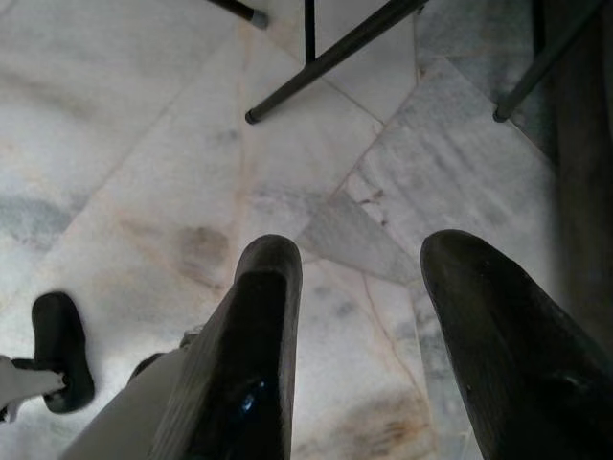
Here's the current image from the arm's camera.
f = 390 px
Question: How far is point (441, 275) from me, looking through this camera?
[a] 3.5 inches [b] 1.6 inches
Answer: a

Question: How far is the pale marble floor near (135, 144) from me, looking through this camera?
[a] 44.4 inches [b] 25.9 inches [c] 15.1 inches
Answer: b

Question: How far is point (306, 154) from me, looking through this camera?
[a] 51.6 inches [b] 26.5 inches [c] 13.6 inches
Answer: b

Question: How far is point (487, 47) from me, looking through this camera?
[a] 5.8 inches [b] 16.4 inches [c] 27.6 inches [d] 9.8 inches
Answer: c

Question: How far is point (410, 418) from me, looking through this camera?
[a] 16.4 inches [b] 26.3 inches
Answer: b

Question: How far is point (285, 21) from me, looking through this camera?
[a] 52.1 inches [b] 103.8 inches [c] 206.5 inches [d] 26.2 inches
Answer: d

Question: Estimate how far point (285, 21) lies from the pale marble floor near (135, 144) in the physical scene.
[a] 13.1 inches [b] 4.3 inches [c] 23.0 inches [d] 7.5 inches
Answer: a

